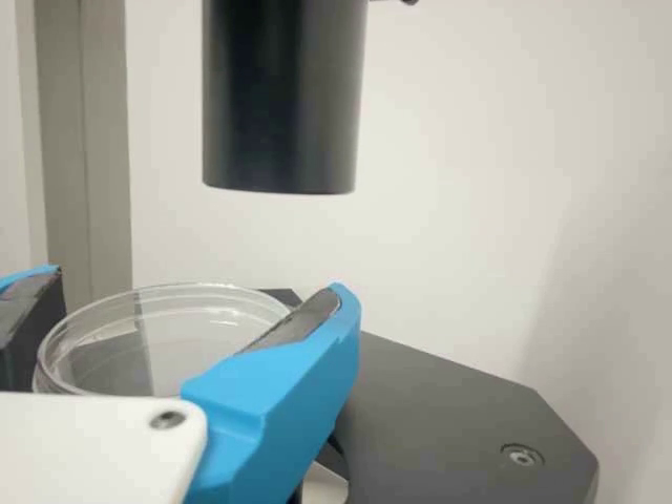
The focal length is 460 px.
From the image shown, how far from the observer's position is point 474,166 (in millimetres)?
327

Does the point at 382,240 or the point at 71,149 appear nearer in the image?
the point at 71,149

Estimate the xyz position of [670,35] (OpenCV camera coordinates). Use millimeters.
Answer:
(194, -126, 268)

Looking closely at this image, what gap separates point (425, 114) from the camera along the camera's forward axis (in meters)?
0.330

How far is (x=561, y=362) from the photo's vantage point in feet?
1.046

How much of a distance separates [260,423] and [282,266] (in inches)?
11.05

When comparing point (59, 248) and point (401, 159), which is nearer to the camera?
point (59, 248)

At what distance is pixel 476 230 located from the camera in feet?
1.092

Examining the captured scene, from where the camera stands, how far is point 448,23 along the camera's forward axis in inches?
12.73

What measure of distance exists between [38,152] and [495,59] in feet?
0.918

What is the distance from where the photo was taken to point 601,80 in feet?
0.950

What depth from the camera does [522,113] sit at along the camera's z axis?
0.313 metres

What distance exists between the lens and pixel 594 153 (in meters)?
0.295

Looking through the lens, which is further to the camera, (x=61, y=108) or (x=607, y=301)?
(x=607, y=301)

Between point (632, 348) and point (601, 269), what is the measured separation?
0.168 ft

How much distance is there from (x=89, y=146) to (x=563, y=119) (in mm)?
281

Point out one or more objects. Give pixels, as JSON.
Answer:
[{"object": "petri dish", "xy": [148, 336]}, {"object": "microscope stage", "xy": [441, 411]}]

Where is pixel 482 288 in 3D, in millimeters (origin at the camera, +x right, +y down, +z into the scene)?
(108, 28, 340)
